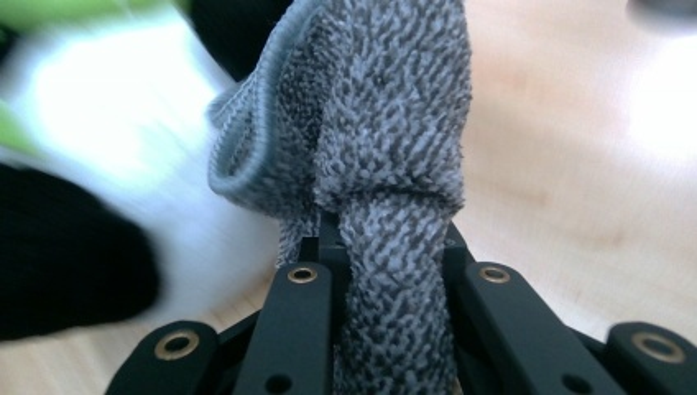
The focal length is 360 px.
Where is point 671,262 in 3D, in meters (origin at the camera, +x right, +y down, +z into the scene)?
(0.128, 0.026, 0.141)

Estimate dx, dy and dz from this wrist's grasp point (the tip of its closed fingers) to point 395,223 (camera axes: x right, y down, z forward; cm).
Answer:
(0.1, -0.1, -4.0)

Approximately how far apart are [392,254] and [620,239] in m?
0.131

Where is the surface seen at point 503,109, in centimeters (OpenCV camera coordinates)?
(8.4, -4.7, 19.2)

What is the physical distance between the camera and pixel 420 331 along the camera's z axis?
0.067 m

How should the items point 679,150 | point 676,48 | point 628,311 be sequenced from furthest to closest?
point 676,48 > point 679,150 > point 628,311

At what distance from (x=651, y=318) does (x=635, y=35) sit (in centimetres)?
15.9

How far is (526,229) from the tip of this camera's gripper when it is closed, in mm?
84

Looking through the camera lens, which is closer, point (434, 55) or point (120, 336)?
point (434, 55)

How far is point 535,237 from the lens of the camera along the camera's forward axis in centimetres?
15.5

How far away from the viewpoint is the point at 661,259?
0.142 metres

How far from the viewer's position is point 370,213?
0.244 ft

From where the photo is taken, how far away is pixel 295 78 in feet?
0.305

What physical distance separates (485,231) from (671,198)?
79mm

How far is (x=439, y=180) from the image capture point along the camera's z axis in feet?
0.242

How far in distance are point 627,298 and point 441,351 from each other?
11.4 centimetres

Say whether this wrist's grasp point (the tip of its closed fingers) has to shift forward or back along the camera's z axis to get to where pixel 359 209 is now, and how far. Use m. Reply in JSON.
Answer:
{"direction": "back", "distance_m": 0.036}

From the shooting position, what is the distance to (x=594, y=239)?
150mm

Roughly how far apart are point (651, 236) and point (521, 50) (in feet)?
0.404

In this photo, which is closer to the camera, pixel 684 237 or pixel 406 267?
pixel 406 267

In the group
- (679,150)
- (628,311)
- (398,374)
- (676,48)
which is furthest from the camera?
(676,48)

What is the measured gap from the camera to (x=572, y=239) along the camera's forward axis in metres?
0.152

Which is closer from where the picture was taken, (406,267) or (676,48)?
(406,267)

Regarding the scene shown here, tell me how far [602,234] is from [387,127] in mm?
130

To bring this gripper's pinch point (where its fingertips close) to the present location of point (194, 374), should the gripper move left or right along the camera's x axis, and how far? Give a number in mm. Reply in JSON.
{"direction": "left", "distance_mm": 31}

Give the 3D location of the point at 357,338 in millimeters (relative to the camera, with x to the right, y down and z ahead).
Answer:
(2, 28, 70)

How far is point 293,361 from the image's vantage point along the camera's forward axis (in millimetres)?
51
